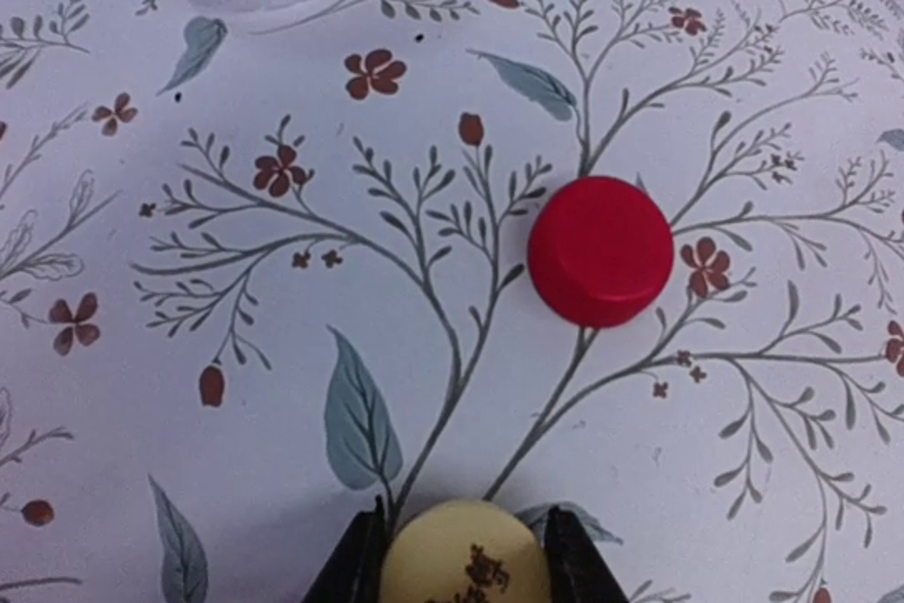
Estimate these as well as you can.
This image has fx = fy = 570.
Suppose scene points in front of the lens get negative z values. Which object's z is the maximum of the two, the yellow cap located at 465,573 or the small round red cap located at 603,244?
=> the yellow cap
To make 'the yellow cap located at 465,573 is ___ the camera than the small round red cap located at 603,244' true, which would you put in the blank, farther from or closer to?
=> closer to
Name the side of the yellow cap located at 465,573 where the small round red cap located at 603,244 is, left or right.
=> right
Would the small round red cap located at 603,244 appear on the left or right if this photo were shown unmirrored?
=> right
